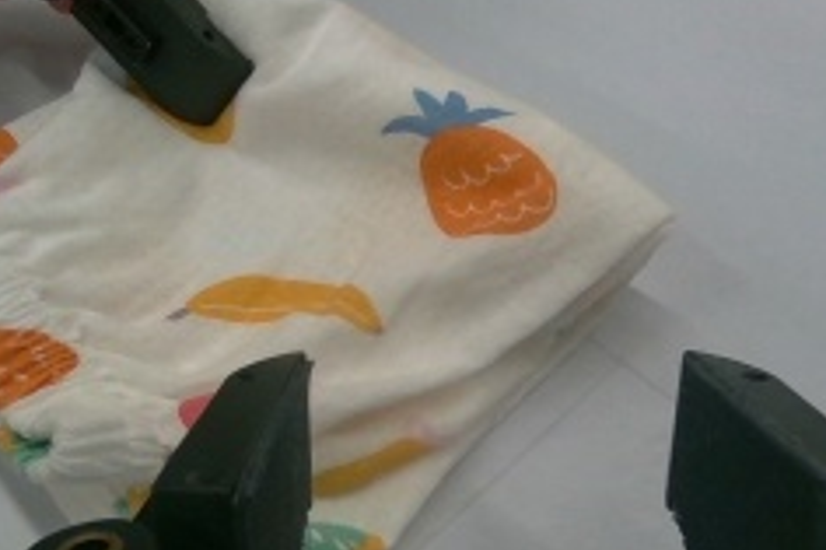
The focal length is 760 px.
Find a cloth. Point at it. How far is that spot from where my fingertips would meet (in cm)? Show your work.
Where the fingertips would meet: pixel (482, 411), depth ≈ 11.2 cm
Cloth: pixel (348, 225), depth ≈ 16.4 cm
Forward = object depth − fingertip depth = 16.4 − 11.2 = 5.2 cm
Right of the fingertips ≈ -2.5 cm
Down from the fingertips ≈ -3.7 cm
Distance = √(forward² + right² + down²) = √(5.2² + (-2.5)² + (-3.7)²) = 6.9 cm
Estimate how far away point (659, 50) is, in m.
0.227
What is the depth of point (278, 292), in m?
0.156
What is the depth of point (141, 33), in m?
0.173
